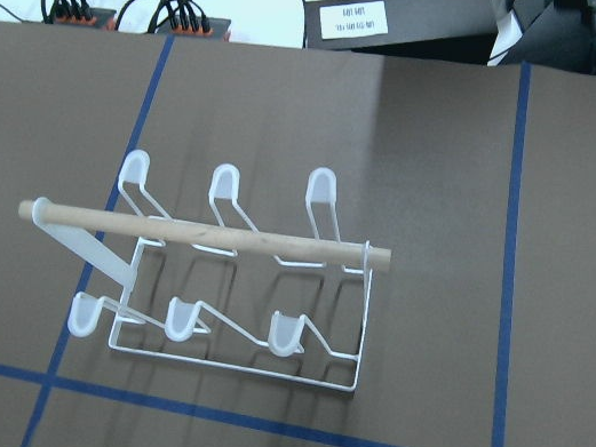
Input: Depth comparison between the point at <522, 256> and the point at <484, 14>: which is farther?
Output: The point at <484, 14>.
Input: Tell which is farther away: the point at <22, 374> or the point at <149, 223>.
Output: The point at <22, 374>.
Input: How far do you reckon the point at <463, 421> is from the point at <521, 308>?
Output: 11.3 cm.
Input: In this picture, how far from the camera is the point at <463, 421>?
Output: 43.7 cm.
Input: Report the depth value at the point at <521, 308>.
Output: 46.9 cm.
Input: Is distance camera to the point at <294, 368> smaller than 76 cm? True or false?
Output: True.
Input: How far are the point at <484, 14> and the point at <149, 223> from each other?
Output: 50.2 cm.
